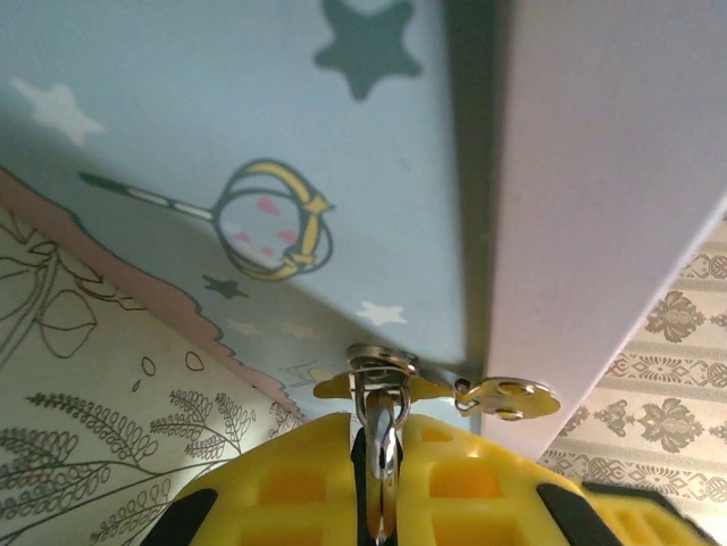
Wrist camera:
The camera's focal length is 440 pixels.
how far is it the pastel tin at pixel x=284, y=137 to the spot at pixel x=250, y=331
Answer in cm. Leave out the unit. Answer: 4.6
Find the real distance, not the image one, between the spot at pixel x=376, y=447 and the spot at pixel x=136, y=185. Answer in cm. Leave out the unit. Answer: 5.1
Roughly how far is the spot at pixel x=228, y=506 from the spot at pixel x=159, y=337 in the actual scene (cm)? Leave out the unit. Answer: 3.6
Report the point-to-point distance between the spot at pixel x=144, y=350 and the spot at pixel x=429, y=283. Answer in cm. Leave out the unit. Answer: 5.6
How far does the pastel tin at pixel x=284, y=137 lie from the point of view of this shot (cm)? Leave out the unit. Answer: 3.8
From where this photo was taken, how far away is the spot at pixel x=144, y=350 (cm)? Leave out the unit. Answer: 7.9
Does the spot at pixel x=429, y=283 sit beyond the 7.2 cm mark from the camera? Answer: Nope
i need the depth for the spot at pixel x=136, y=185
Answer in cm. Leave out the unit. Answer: 4.7
